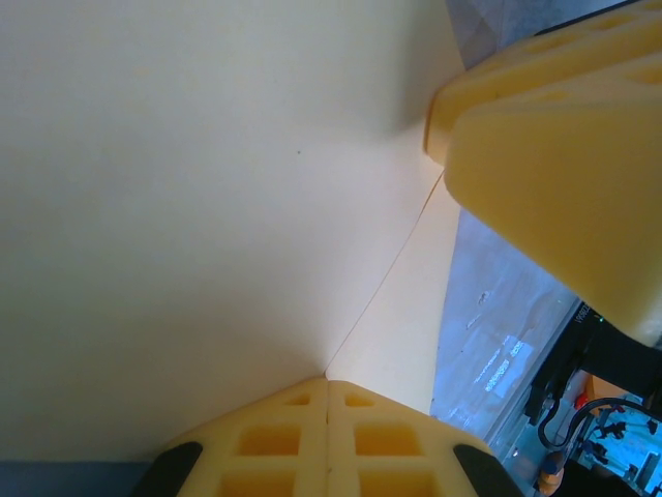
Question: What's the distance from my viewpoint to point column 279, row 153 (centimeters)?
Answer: Around 6.2 cm

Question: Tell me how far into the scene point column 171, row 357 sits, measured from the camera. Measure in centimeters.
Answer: Around 6.1 cm

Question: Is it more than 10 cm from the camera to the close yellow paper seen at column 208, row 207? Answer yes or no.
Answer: No

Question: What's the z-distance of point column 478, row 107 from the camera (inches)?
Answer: Around 2.7 in

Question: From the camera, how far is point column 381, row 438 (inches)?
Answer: Around 2.8 in

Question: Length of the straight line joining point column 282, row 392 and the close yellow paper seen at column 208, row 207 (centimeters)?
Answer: Around 4.4 cm

